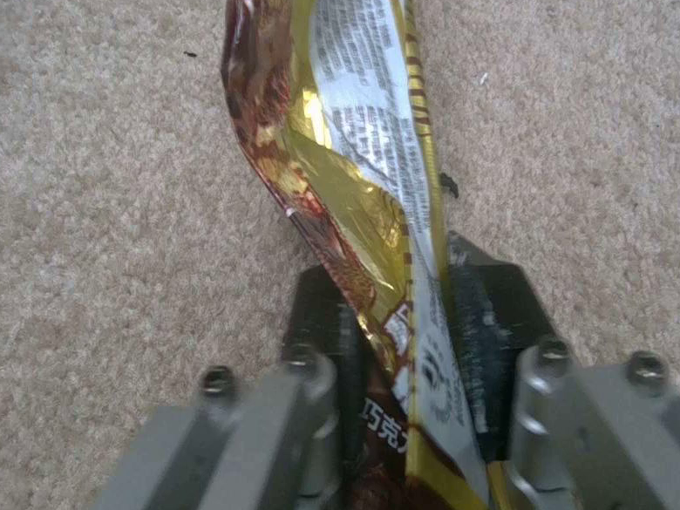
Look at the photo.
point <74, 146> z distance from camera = 174 millimetres
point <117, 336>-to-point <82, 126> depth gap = 26 millimetres
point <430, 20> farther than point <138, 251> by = 40 millimetres
